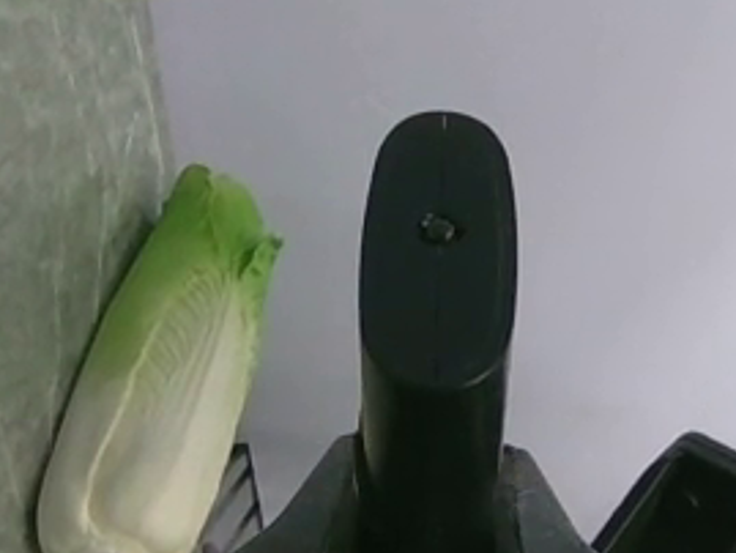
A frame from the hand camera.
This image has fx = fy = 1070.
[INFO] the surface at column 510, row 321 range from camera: 91 mm
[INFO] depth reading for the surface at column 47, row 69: 563 mm
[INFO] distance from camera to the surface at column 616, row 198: 768 mm
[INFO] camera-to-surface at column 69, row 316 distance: 546 mm
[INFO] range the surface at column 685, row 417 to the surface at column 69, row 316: 465 mm
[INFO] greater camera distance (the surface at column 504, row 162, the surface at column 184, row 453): the surface at column 184, row 453
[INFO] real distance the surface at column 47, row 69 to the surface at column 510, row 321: 513 mm
